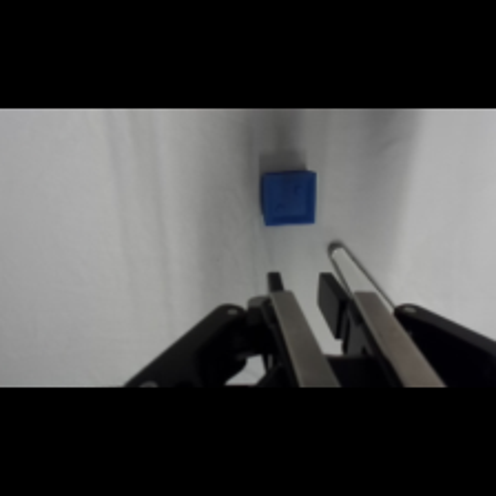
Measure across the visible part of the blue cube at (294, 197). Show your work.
Actual size ≈ 6.1 cm
Edge pixels: (260, 197), (315, 197)
Apparent size = 315 - 260 = 55 px
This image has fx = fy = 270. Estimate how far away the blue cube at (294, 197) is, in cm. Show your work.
Distance = focal length · actual size / apparent size = 270 · 6.1 / 55 = 29.9 cm
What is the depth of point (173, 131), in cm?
31.6
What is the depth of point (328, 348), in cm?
40.1
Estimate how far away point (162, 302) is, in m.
0.385
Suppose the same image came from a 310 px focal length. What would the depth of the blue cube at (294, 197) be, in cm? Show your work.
Distance = focal length · actual size / apparent size = 310 · 6.1 / 55 = 34.4 cm
